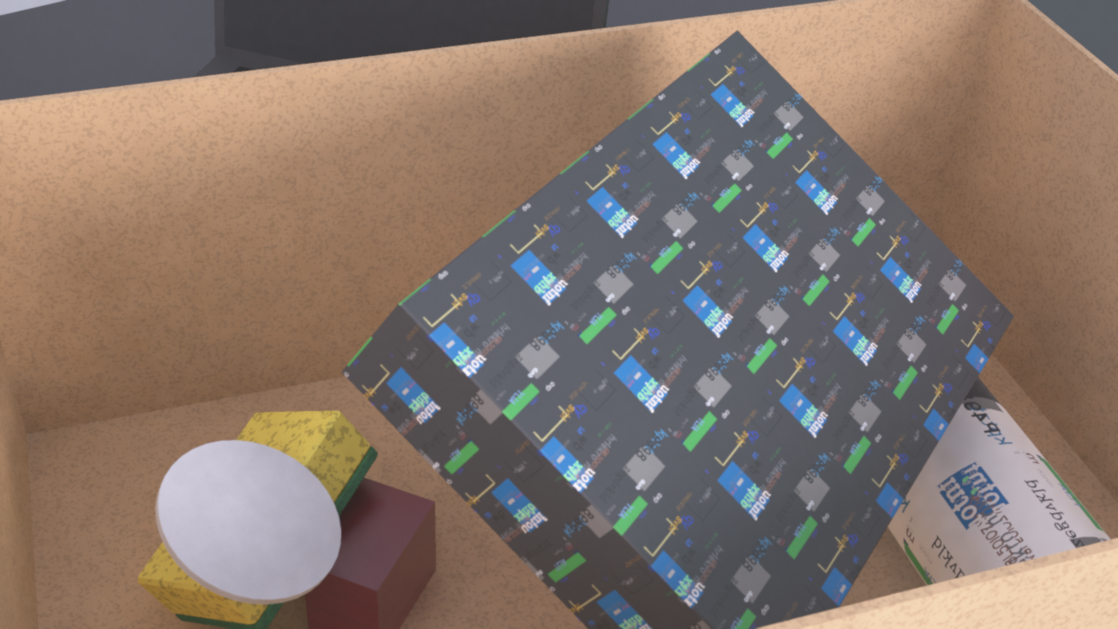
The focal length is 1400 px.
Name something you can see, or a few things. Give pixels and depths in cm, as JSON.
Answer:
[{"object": "block", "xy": [377, 561], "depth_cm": 68.4}, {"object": "coaster", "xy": [247, 522], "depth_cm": 63.7}]

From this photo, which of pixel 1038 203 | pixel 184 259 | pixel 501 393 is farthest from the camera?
pixel 1038 203

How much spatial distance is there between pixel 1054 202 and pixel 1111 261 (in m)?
0.056

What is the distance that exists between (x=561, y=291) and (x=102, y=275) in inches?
12.44

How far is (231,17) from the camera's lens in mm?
1117

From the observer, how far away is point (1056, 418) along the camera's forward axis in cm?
85.4

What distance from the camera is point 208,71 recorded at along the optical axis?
3.659ft

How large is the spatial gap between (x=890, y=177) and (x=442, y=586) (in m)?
0.396

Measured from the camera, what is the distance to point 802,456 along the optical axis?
23.23 inches

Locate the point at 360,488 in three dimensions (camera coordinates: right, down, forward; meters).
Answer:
(-0.102, 0.089, 0.720)

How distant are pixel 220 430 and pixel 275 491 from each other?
0.587 feet

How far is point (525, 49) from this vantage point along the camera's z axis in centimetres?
75.6

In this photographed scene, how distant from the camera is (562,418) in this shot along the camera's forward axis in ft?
1.751

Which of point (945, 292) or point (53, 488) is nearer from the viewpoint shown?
point (945, 292)

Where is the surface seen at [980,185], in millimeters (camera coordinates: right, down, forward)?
(267, -82, 889)

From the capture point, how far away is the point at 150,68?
44.81 inches

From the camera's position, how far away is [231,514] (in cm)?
63.6

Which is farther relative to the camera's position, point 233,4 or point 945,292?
point 233,4
